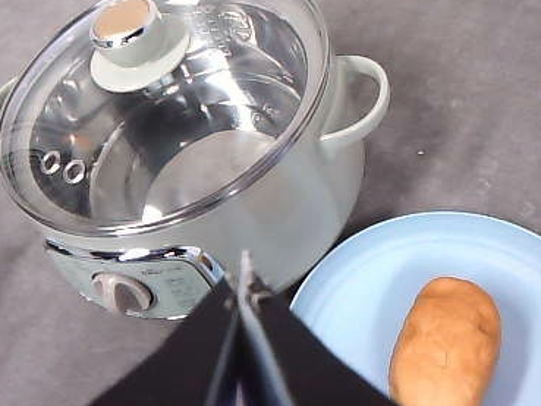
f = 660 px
Please compute the straight-line distance between the surface at (480, 268) and the surface at (502, 195).
[A] 237 mm [B] 448 mm [C] 125 mm [D] 66 mm
D

Is the potato at (447, 349) more than 170 mm from where the picture was taken?
[A] No [B] Yes
B

The surface at (72, 402) is how far from the camera?
[A] 482 mm [B] 888 mm
A

From this vantage point, how far off is the surface at (226, 79)?
[A] 226 mm [B] 543 mm [C] 350 mm
B

